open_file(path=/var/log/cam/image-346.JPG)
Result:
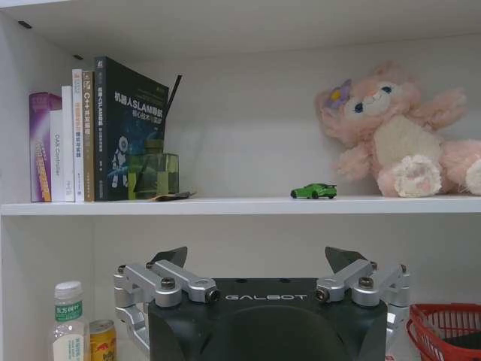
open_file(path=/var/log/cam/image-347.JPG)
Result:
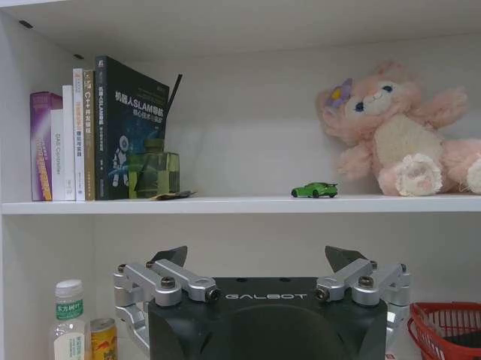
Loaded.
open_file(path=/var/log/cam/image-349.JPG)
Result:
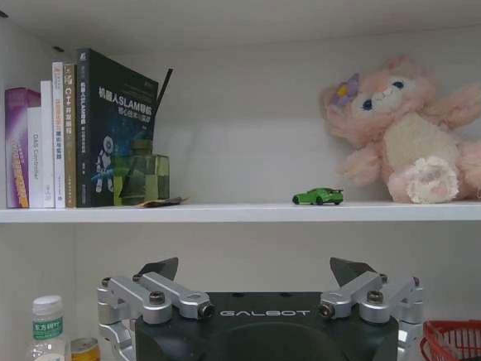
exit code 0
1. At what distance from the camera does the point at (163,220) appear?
43.3 centimetres.
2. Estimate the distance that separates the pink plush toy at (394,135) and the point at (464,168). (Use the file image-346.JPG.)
12.1 centimetres.
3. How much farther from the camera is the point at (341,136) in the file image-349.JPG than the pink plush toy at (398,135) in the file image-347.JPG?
8.9 centimetres.
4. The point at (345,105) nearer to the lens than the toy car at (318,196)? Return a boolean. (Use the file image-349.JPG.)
False
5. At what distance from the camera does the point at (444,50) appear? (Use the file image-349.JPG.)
60.5 centimetres.
